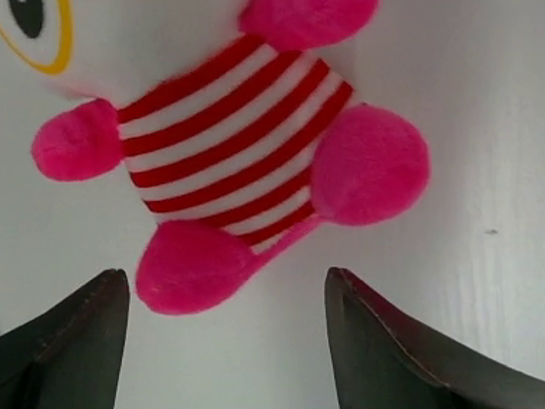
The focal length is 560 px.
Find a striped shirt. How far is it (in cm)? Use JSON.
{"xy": [221, 139], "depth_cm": 18.5}
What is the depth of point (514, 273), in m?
0.227
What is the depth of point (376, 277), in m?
0.247
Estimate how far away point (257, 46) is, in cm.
18.2
